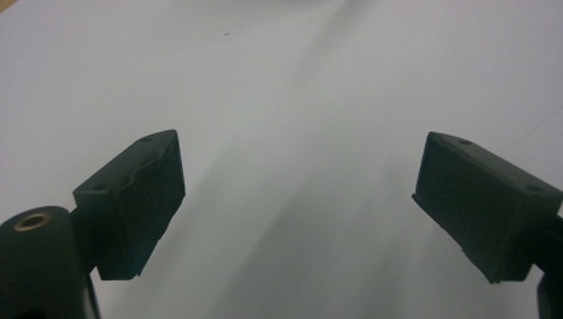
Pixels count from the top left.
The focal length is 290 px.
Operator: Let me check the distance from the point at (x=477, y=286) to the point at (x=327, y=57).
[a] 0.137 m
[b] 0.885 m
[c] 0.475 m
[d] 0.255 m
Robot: a
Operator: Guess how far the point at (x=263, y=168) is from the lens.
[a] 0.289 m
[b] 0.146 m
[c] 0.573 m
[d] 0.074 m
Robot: b
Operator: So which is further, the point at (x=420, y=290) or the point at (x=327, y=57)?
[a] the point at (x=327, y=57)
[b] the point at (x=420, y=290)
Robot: a
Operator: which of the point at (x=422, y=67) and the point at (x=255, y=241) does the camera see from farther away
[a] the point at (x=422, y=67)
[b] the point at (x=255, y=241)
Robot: a
